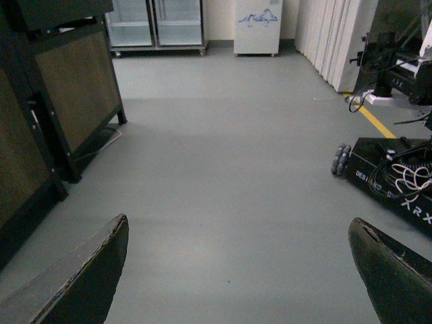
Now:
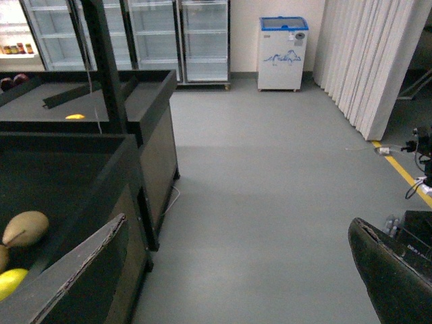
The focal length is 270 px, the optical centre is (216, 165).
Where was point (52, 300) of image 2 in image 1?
on the gripper
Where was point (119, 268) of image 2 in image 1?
on the gripper
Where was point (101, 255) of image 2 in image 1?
on the gripper
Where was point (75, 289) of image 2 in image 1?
on the gripper
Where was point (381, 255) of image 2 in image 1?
on the gripper
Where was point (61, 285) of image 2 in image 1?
on the gripper
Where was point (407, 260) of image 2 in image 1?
on the gripper
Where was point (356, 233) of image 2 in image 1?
on the gripper
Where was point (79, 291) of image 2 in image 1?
on the gripper
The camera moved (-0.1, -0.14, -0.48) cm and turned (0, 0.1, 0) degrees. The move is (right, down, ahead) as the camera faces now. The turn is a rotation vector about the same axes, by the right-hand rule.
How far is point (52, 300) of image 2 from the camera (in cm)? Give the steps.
In image 1: it moves with the camera, so can't triangulate
Depth ≈ 6.1 cm
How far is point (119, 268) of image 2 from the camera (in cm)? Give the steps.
In image 1: it moves with the camera, so can't triangulate
Depth ≈ 9.2 cm
